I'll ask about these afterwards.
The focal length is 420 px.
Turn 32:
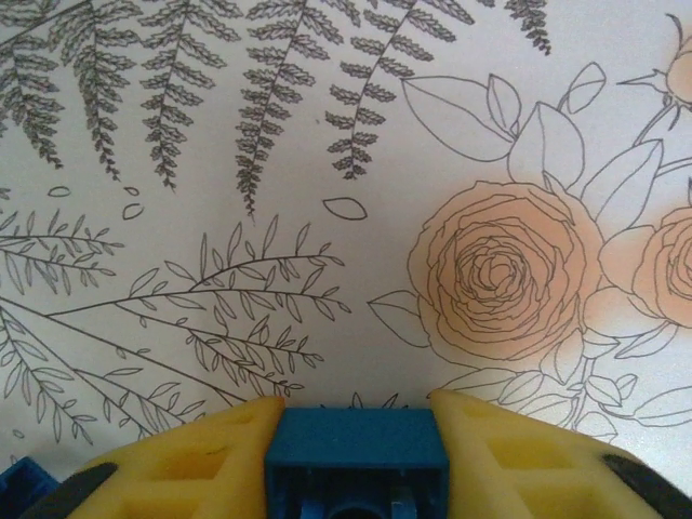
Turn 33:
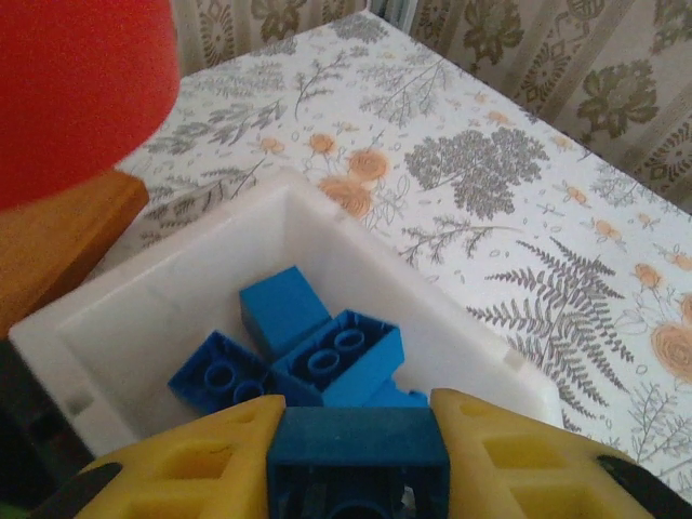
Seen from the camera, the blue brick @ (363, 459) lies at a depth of 0.07 m.
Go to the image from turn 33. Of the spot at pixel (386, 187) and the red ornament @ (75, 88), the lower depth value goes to the red ornament @ (75, 88).
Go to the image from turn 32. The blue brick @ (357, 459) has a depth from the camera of 0.07 m.
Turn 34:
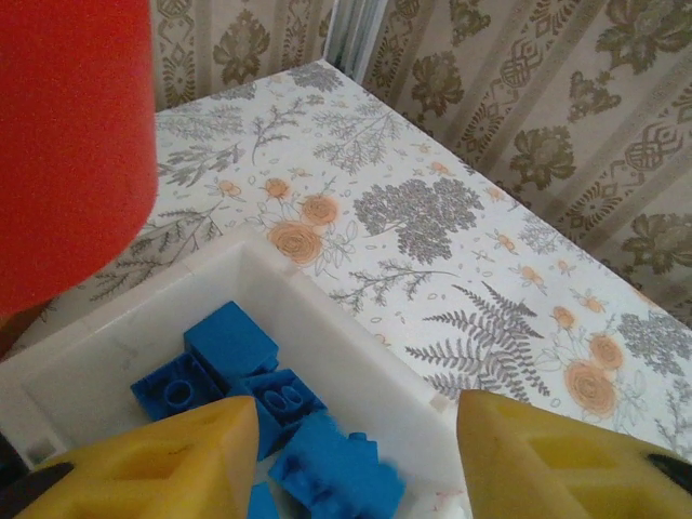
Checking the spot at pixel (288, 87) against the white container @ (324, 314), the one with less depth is the white container @ (324, 314).
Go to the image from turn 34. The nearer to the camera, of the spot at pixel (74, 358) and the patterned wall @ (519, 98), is the spot at pixel (74, 358).
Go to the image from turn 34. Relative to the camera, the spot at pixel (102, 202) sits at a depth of 0.08 m.
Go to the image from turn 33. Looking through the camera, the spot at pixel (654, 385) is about 0.25 m away.
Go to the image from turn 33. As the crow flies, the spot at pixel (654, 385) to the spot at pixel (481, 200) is 0.16 m.
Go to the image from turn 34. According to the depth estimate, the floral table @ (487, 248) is 0.36 m from the camera.
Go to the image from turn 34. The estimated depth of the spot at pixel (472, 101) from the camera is 0.45 m.
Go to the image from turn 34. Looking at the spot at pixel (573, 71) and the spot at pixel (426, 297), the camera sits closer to the spot at pixel (426, 297).
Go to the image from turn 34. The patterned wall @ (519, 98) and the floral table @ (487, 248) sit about 0.17 m from each other.
